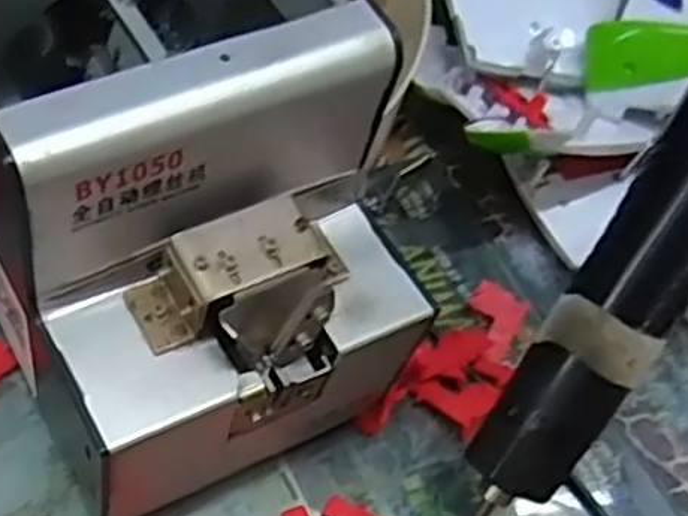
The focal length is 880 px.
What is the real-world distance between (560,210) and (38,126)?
274 mm

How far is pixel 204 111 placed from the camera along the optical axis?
249mm

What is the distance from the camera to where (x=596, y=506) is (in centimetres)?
36.7

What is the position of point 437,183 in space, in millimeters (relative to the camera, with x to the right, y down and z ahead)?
(42, -34, 452)

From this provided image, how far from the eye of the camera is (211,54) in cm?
25.7

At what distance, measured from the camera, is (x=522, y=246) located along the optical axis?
0.440 m

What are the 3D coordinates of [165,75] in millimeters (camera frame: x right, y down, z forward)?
(-50, -50, 247)

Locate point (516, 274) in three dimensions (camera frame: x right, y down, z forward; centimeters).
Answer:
(7.6, 1.0, 43.1)

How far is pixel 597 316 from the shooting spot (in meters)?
0.308

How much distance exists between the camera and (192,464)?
0.302 m

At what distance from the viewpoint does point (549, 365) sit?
314mm

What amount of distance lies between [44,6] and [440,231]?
213mm

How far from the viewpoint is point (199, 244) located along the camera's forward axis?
0.268 meters

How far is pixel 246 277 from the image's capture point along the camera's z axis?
26.7 centimetres

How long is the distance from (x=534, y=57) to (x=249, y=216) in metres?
0.199
